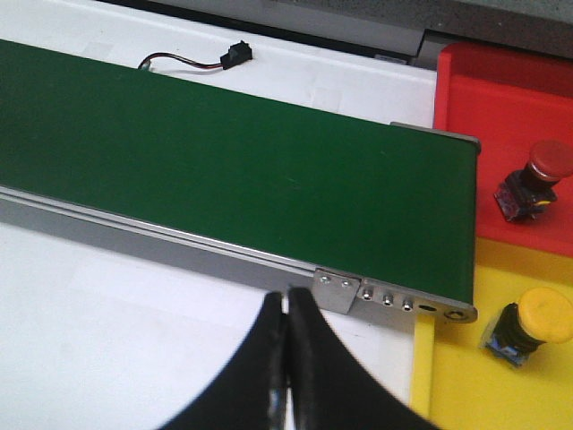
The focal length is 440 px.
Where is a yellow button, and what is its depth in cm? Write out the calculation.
Position in the image: (543, 309)
Edge pixels: (545, 288), (545, 340)
Size in pixels = 340 − 288 = 52 px
Real size ≈ 3.5 cm
Distance = focal length × real size ÷ size in pixels = 440 × 3.5 ÷ 52 = 29.6 cm
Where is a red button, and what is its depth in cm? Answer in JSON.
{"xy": [550, 156], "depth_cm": 36.2}
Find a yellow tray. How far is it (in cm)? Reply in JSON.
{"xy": [464, 389], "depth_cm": 33.7}
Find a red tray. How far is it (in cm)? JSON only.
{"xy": [506, 98], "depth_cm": 51.3}
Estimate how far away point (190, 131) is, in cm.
37.5
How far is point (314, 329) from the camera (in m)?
0.090
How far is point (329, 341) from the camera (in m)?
0.085
